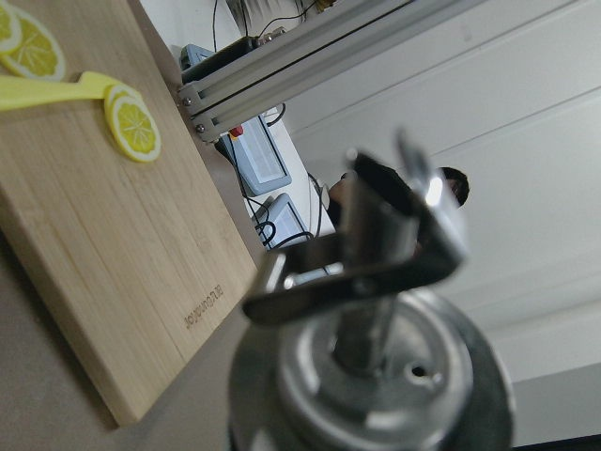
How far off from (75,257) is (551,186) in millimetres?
2357

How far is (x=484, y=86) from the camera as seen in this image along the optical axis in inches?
83.92

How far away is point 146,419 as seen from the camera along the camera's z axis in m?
0.30

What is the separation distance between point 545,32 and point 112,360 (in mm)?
2370

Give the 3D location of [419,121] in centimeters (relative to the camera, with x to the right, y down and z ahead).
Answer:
(60.6, -52.8, 223.8)

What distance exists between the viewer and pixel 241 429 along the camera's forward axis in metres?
0.17

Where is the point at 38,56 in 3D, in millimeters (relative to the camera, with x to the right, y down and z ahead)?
(-183, -117, 302)

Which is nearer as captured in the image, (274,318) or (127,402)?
(274,318)

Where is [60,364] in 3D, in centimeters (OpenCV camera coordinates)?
(-14.4, 8.3, 25.8)

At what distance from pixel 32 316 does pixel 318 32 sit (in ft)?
1.18

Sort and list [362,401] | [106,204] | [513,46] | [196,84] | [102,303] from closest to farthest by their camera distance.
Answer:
[362,401] → [102,303] → [106,204] → [196,84] → [513,46]

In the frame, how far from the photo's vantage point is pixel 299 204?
1.07 metres

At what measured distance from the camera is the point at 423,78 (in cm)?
218.2

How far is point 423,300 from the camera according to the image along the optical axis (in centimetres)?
18.7

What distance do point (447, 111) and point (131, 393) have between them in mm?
2203

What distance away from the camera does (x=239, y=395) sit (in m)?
0.18

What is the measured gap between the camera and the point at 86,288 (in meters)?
0.27

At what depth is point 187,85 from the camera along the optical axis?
48.7cm

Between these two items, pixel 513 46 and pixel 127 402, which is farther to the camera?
pixel 513 46

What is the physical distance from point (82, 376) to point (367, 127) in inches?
85.54

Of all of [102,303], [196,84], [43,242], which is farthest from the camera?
[196,84]

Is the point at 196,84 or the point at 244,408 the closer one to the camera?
the point at 244,408

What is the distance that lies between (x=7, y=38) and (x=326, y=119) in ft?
6.96
